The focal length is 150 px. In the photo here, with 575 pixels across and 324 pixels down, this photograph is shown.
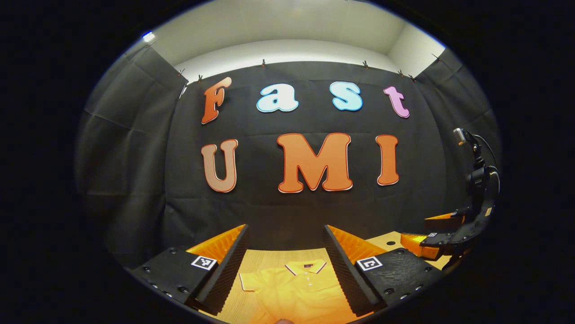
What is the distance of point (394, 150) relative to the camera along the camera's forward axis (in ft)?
2.128

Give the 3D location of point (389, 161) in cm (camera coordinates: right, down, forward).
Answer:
(56.2, -2.3, 64.2)

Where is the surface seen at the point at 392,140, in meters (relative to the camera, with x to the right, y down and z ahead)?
(0.609, -0.159, 0.653)

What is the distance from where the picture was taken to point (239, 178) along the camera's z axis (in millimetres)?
687

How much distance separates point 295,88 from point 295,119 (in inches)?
9.53

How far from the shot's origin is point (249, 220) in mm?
663

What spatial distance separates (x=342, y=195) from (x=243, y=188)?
1.629 ft

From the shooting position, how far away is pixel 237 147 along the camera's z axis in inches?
27.95

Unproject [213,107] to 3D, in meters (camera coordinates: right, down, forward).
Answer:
(-0.485, -0.432, 0.790)

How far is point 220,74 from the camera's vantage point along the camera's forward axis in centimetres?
83.8

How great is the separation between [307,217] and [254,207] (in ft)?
0.887

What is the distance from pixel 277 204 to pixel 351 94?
2.714 feet

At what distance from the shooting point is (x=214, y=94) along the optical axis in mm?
803

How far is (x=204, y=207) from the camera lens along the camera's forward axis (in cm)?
67.0

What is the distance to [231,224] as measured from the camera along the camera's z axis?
66.0 centimetres

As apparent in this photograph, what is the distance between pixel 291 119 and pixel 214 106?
533 mm

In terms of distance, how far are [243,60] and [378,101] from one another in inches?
44.54

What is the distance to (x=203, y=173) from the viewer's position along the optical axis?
71.5 cm
